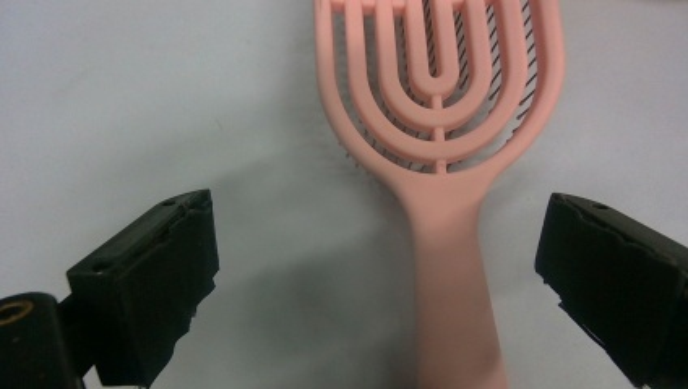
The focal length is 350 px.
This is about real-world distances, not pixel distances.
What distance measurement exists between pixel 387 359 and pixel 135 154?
0.127 metres

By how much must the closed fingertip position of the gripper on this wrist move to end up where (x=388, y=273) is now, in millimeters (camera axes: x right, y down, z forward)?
(7, 21, 14)

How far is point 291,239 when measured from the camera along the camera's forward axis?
133 mm

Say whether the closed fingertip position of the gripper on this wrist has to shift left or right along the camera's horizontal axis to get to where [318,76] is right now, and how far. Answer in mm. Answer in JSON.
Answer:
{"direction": "left", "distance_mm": 17}

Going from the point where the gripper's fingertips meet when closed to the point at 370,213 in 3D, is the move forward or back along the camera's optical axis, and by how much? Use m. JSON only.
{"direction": "forward", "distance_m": 0.019}

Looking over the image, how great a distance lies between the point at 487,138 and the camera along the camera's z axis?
105mm

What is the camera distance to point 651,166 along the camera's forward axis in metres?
0.126

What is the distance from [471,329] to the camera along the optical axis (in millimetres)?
98

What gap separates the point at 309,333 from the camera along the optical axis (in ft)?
0.415

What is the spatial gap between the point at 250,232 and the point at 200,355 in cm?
4.8

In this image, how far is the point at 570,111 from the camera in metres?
0.132

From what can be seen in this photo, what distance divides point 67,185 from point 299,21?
0.389 ft

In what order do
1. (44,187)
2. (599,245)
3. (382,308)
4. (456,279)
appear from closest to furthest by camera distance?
(599,245)
(456,279)
(382,308)
(44,187)

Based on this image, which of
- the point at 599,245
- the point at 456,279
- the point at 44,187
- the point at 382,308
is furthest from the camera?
the point at 44,187

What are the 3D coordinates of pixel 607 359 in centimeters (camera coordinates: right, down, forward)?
(8.8, 5.5, 11.7)

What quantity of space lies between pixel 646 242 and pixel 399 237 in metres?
0.074

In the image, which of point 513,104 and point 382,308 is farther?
point 382,308

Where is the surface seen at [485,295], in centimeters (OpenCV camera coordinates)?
(4.1, 2.9, 10.2)

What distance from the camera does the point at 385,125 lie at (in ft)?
0.347

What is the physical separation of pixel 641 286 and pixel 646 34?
0.402ft

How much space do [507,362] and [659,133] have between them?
0.328ft

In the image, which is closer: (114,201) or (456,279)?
(456,279)

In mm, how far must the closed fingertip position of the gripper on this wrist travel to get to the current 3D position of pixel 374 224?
18

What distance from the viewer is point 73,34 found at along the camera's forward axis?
0.518 ft

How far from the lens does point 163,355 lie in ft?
0.228

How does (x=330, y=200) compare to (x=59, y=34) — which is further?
(x=59, y=34)

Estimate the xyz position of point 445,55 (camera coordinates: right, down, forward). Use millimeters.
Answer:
(31, -42, 107)
